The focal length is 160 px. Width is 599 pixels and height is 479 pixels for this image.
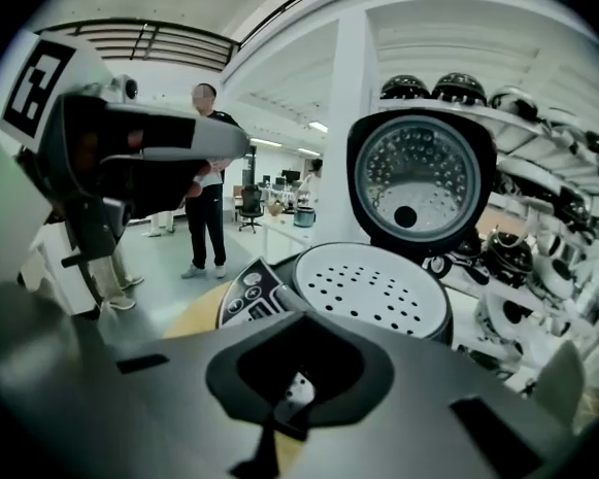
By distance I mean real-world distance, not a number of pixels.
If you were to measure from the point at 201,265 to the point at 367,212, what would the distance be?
1.877m

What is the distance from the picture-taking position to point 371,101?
674 millimetres

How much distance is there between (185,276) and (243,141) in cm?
199.1

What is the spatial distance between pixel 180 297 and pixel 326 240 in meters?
1.512

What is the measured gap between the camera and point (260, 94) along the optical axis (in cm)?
215.2

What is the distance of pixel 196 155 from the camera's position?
0.268 ft

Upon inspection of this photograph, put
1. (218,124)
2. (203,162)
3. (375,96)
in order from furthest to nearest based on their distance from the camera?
(375,96), (203,162), (218,124)

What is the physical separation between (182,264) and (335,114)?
227.0cm

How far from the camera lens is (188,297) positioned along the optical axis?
4.392ft

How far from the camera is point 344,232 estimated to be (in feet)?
3.189

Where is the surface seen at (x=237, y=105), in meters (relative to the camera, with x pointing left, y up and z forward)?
(1.291, 2.700, 2.438)

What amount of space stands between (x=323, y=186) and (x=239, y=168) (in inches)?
145.60

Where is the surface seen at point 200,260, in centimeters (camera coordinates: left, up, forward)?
(113.0, -24.1, 161.8)

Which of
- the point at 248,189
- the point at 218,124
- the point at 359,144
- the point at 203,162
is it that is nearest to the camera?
the point at 218,124

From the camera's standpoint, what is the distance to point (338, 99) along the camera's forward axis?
0.710 metres

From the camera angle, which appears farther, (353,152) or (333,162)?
(333,162)

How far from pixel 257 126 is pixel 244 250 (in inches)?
153.18

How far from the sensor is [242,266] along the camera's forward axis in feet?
7.118

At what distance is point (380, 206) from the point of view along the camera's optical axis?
0.295 m

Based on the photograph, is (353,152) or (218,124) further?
(353,152)

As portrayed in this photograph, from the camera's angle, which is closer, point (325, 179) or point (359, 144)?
point (359, 144)

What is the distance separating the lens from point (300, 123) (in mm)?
3176

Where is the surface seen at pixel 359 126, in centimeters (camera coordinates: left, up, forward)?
(-10.8, 20.9, 23.4)
